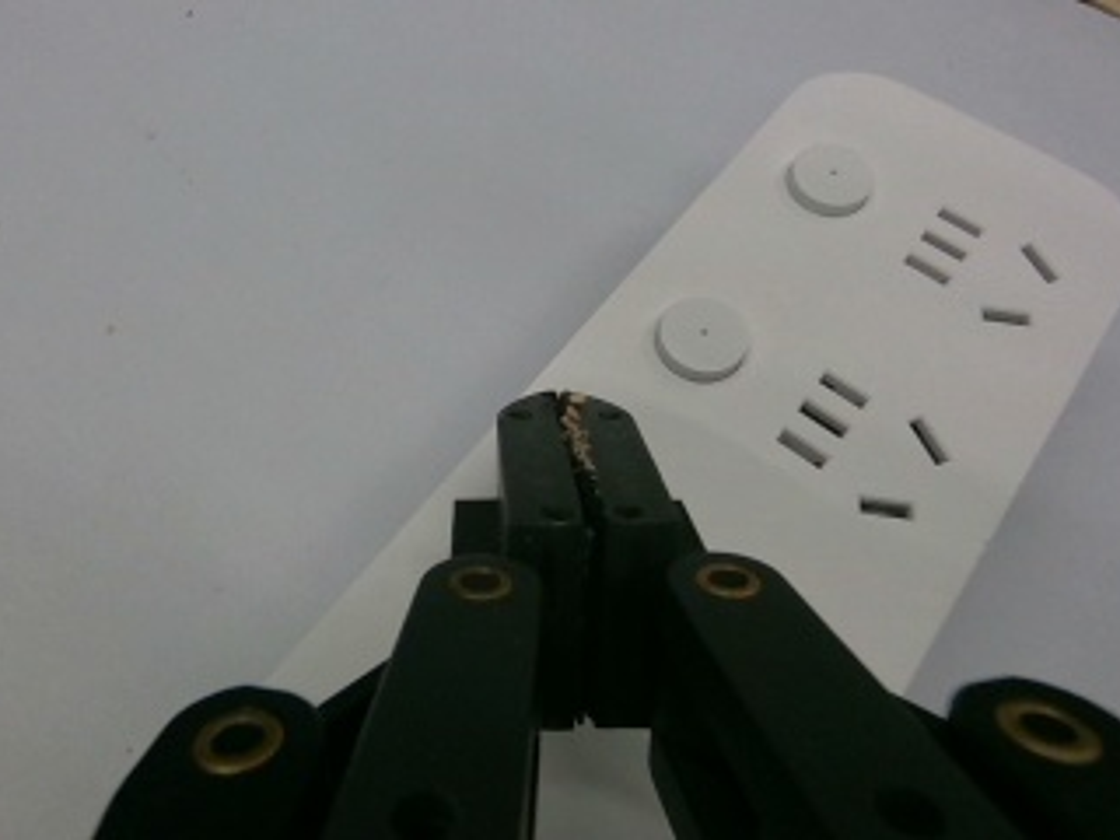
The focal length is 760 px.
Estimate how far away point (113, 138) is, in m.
0.185
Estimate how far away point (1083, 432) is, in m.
0.151
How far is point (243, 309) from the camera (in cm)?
16.4
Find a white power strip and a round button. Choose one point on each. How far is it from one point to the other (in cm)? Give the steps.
White power strip: pixel (838, 344), depth ≈ 12.4 cm
Round button: pixel (827, 176), depth ≈ 13.7 cm
Difference in the image plane ≈ 3.2 cm
Depth difference = 13.7 − 12.4 = 1.3 cm
Straight-line distance = √(difference in the image plane² + depth difference²) = √(3.2² + 1.3²) = 3.5 cm
